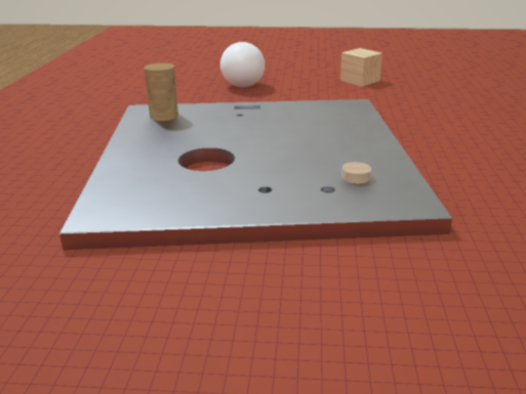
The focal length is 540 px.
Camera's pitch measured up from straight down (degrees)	61
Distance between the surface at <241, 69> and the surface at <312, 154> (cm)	17.6
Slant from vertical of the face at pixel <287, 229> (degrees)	1
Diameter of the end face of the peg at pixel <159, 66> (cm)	2.2
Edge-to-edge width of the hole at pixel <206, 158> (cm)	3.7
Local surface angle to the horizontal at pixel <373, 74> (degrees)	90
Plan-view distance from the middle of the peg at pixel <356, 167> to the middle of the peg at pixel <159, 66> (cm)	17.6
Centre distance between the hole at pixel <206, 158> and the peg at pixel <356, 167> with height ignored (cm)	9.8
